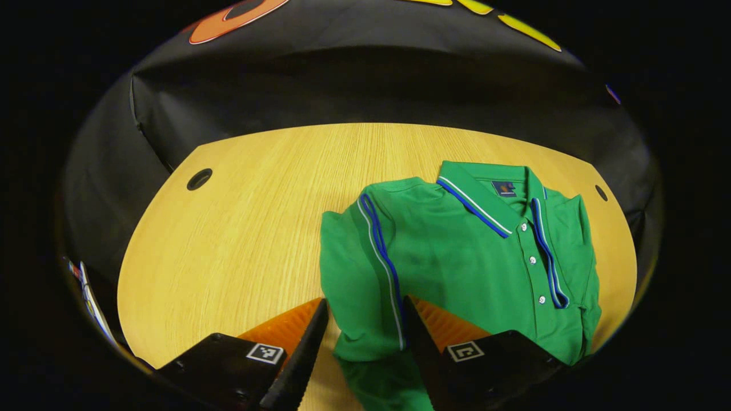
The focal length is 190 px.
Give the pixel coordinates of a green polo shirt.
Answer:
(468, 251)

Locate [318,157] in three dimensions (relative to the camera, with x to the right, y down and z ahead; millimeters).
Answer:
(-58, -71, 216)

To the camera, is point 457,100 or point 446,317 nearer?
point 446,317

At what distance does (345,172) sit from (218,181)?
0.650ft

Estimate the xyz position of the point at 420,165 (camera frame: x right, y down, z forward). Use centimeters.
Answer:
(6.4, -5.6, 19.9)

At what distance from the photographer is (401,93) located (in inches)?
8.85

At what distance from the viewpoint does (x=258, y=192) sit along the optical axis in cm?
18.8

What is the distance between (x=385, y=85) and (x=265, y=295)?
12.91 inches

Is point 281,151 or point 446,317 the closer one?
point 446,317

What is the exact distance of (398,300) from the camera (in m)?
0.12

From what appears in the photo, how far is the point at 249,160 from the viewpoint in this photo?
0.734 ft

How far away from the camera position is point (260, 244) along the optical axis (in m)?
0.15

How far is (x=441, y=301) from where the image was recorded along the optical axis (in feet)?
0.38

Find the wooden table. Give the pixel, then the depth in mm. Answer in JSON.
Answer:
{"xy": [240, 217], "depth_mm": 171}

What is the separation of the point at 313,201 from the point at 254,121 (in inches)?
10.20

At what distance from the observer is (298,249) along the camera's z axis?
151mm

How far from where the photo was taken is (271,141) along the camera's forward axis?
24.9cm

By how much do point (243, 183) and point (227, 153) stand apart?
0.13 meters
